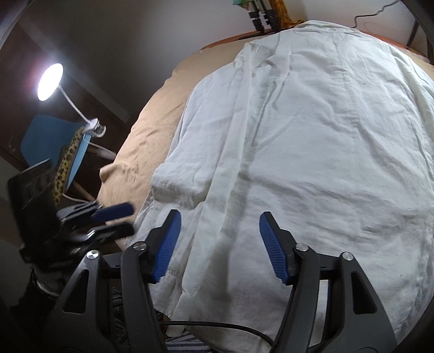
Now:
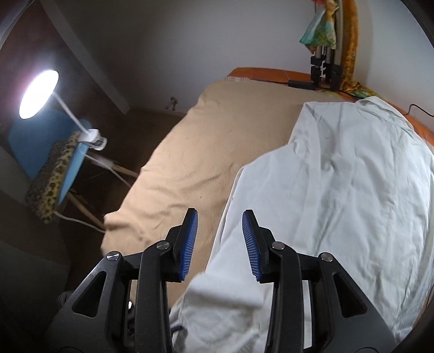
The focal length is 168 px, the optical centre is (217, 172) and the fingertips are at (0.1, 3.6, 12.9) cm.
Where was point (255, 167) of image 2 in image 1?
[203, 83]
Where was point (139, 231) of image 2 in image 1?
[123, 166]
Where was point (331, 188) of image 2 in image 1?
[268, 75]
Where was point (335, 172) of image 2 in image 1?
[273, 67]
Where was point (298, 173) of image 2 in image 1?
[235, 74]
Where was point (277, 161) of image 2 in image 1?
[218, 74]
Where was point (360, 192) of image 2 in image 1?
[302, 72]
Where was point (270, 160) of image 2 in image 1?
[213, 76]
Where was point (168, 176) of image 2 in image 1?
[148, 121]
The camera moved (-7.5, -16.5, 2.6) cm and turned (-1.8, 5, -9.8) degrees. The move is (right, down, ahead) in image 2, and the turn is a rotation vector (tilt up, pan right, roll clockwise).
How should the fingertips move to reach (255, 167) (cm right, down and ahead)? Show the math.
Same point in image 1: (203, 83)
Lens distortion: too large to triangulate
Depth ~ 23.2 cm
Right of the camera = (x - centre x) * depth / focal length = (255 - 217) * 23.2 / 168 = 5.2 cm
Down from the camera = (y - centre y) * depth / focal length = (167 - 172) * 23.2 / 168 = -0.7 cm
From the fingertips = (right, down, depth) - fingertips = (5.2, -0.7, 23.2) - (0.1, 3.6, 12.9) = (5.1, -4.3, 10.3) cm
If I closed now, would that point be between the fingertips? no
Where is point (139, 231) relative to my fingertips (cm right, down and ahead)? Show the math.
Same point in image 1: (123, 166)
Lens distortion: too large to triangulate
Depth ~ 27.5 cm
Right of the camera ~ -14.6 cm
Down from the camera ~ 11.0 cm
From the fingertips = (right, down, depth) - fingertips = (-14.6, 11.0, 27.5) - (0.1, 3.6, 12.9) = (-14.7, 7.4, 14.6) cm
If I closed now, would that point be between the fingertips? no
